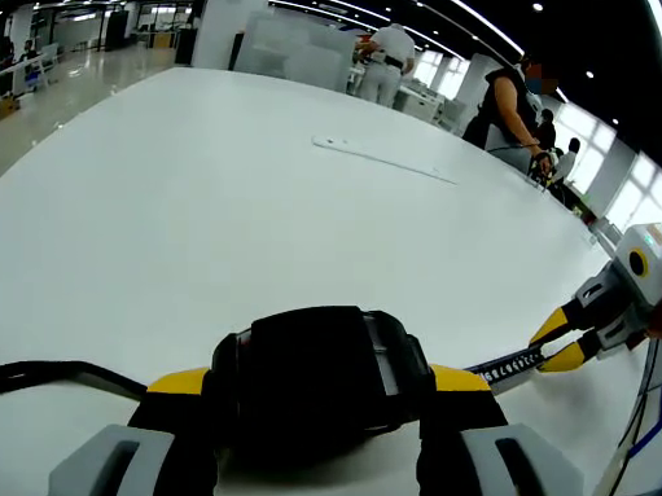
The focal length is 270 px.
> Where along the depth axis is point column 516, row 130, counting from the camera?
39.5 in
> Where along the depth axis is point column 391, row 202, counting from the camera?
13.6 in
> Where along the depth axis is point column 159, row 286, counting from the camera?
6.1 in
> Where along the depth axis is point column 299, row 183, counting from the camera?
12.1 in
> Where along the depth axis is point column 123, row 131, counting from the camera?
11.2 in
> Where along the depth axis is point column 329, row 88, counting from the camera?
36.3 in
> 5 in: is point column 516, row 286 farther than that from the camera? Write 1 for yes and 0 for no.
1
> How far is point column 516, row 286 to point column 299, row 183?
12.2 in
